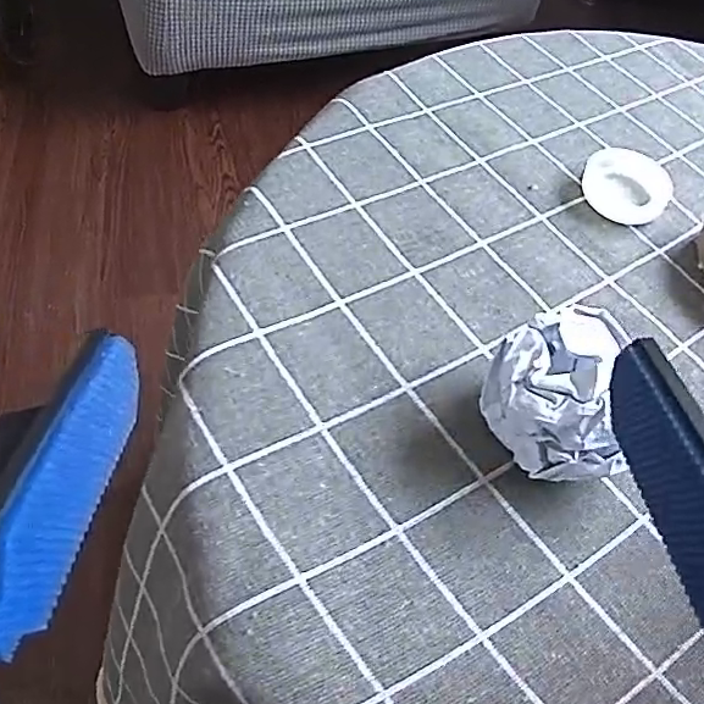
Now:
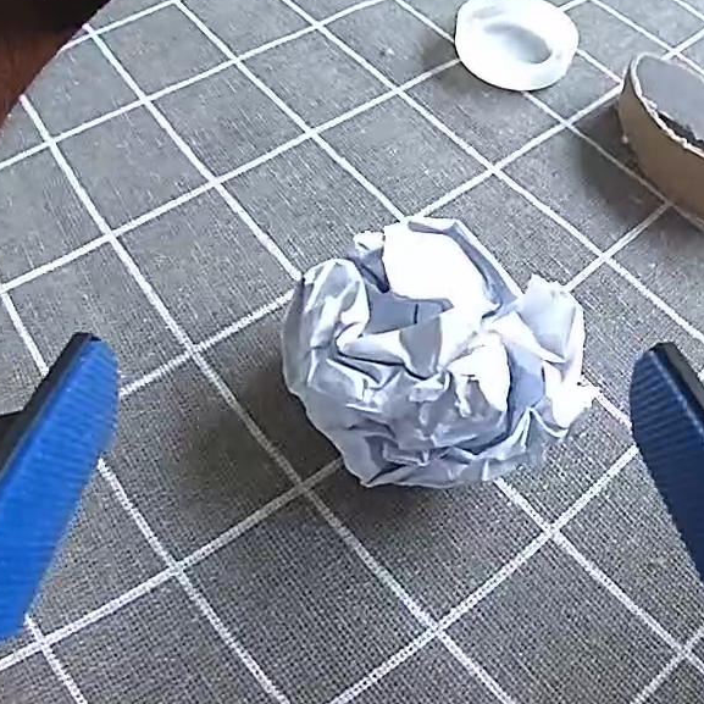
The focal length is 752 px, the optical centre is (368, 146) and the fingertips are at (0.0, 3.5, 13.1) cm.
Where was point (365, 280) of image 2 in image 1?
[545, 342]
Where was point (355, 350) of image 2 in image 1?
[541, 384]
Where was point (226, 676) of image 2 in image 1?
[431, 602]
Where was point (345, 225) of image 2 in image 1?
[509, 310]
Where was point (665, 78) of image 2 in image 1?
out of view
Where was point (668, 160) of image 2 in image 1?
out of view
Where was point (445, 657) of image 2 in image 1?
[574, 595]
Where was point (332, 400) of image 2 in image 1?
[524, 415]
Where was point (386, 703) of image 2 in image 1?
[537, 622]
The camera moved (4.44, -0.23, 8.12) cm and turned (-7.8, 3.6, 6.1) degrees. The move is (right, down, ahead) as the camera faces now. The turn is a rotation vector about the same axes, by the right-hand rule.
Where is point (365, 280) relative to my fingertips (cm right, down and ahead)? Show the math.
In image 1: (545, 342)
Lens distortion: too large to triangulate
Depth by eye ≈ 14.2 cm
Right of the camera = (x - centre x) · depth / focal length = (365 - 368) · 14.2 / 752 = -0.1 cm
Down from the camera = (y - centre y) · depth / focal length = (280 - 146) · 14.2 / 752 = 2.5 cm
From the fingertips = (right, down, depth) - fingertips = (-0.1, 2.5, 14.2) - (0.0, 3.5, 13.1) = (-0.1, -1.0, 1.1) cm
Is that point where the fingertips would close? maybe
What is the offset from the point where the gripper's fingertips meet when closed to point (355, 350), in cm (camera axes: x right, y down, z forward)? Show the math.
In image 1: (541, 384)
Lens distortion: too large to triangulate
Depth by eye ≈ 13.3 cm
Right of the camera = (x - centre x) · depth / focal length = (355 - 368) · 13.3 / 752 = -0.2 cm
Down from the camera = (y - centre y) · depth / focal length = (350 - 146) · 13.3 / 752 = 3.6 cm
From the fingertips = (right, down, depth) - fingertips = (-0.2, 3.6, 13.3) - (0.0, 3.5, 13.1) = (-0.2, 0.1, 0.2) cm
Is that point where the fingertips would close? yes
